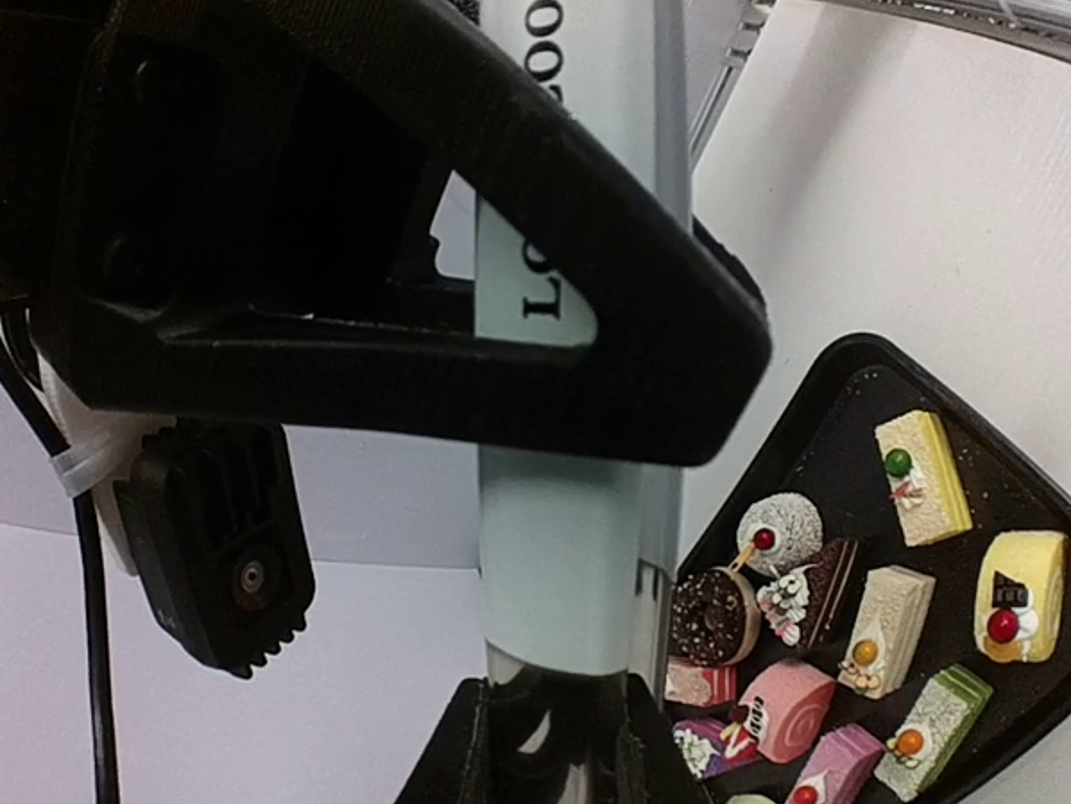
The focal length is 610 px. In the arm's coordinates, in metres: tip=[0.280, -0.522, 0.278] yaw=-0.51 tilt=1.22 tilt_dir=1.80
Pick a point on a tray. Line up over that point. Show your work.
Tray: pixel (844, 419)
Where the gripper would land: (1019, 598)
Offset right in the image ≈ -0.117 m
Offset up in the image ≈ 0.112 m
Image right, in the arm's axes = (cos(yaw), sin(yaw)) = (cos(-0.51), sin(-0.51)) = (0.873, -0.488)
Image up, in the arm's axes = (-sin(yaw), cos(yaw)) = (0.488, 0.873)
Move = offset right * image right + offset up * image up = -0.117 * (0.873, -0.488) + 0.112 * (0.488, 0.873) = (-0.047, 0.155) m
Goal = tip + move = (0.280, -0.522) + (-0.047, 0.155) = (0.233, -0.367) m
Length of the move = sqrt((-0.047)^2 + 0.155^2) = 0.162 m
Lined up before moving (within 0.02 m)? 0.162 >= 0.02, so no
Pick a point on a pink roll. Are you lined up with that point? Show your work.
Pink roll: pixel (790, 708)
Where the gripper would land: (1019, 598)
Offset right in the image ≈ -0.141 m
Offset up in the image ≈ -0.056 m
Image right, in the arm's axes = (cos(yaw), sin(yaw)) = (cos(-0.51), sin(-0.51)) = (0.873, -0.488)
Image up, in the arm's axes = (-sin(yaw), cos(yaw)) = (0.488, 0.873)
Move = offset right * image right + offset up * image up = -0.141 * (0.873, -0.488) + (-0.056) * (0.488, 0.873) = (-0.150, 0.020) m
Goal = tip + move = (0.280, -0.522) + (-0.150, 0.020) = (0.130, -0.502) m
Length of the move = sqrt((-0.150)^2 + 0.020^2) = 0.151 m
Lined up (within 0.02 m)? 0.151 >= 0.02, so no
